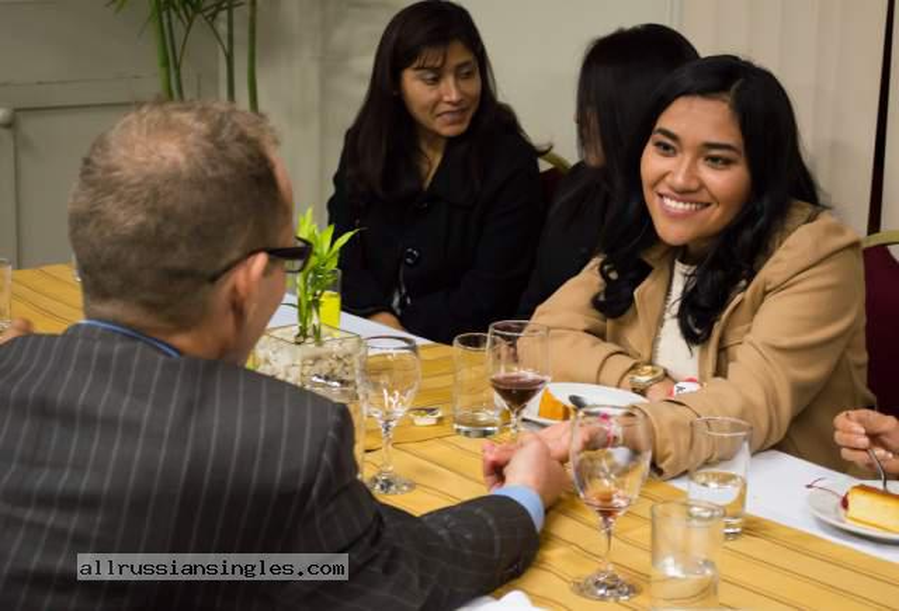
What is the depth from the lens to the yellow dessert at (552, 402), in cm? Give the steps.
Edge pixels: (546, 387), (546, 419)
Real span across the view: about 3.5 cm
Span in the image = 419 - 387 = 32 px
Focal length: about 2170 px
Depth = focal length * real span / span in the image = 2170 * 3.5 / 32 = 237.3 cm
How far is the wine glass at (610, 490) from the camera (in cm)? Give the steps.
Edge pixels: (610, 405), (610, 600)
Real span across the view: about 17.6 cm
Span in the image = 600 - 405 = 195 px
Depth = focal length * real span / span in the image = 2170 * 17.6 / 195 = 195.9 cm
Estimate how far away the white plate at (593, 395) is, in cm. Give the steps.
Edge pixels: (522, 417), (632, 392)
Real span across the view: about 12.6 cm
Span in the image = sqrt((632 - 522)^2 + (417 - 392)^2) = 113 px
Depth = focal length * real span / span in the image = 2170 * 12.6 / 113 = 242.0 cm
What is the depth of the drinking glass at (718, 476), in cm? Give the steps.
Edge pixels: (736, 418), (725, 534)
Real span across the view: about 11.1 cm
Span in the image = sqrt((736 - 725)^2 + (534 - 418)^2) = 117 px
Depth = focal length * real span / span in the image = 2170 * 11.1 / 117 = 205.9 cm
